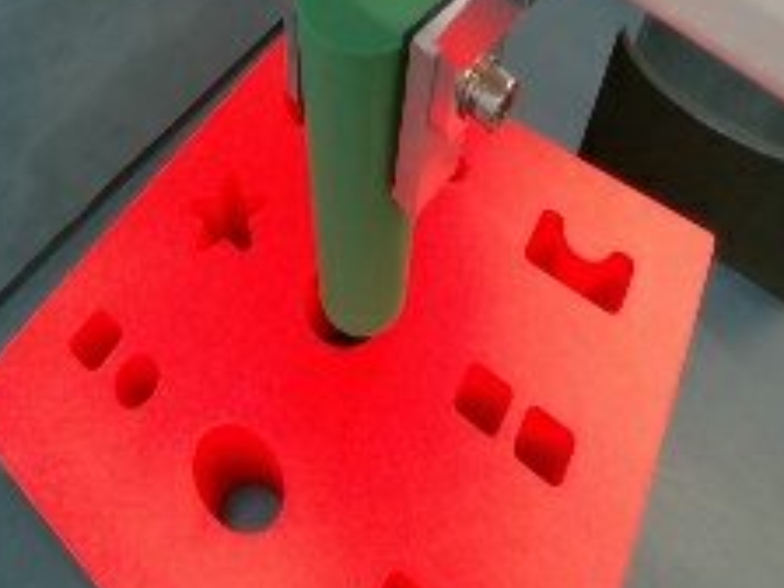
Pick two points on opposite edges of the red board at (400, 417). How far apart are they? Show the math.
Physical span ≈ 24.2 cm
Edge pixels: (46, 301), (644, 498)
Span in pixels = √((644 − 46)² + (498 − 301)²) = 630 px
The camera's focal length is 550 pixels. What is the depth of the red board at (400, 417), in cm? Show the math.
Depth = focal length × physical span / span in pixels = 550 × 24.2 / 630 = 21.1 cm
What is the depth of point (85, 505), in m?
0.20
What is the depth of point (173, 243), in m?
0.25
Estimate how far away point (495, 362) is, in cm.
21.5
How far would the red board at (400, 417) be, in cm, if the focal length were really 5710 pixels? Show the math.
Depth = focal length × physical span / span in pixels = 5710 × 24.2 / 630 = 219.3 cm
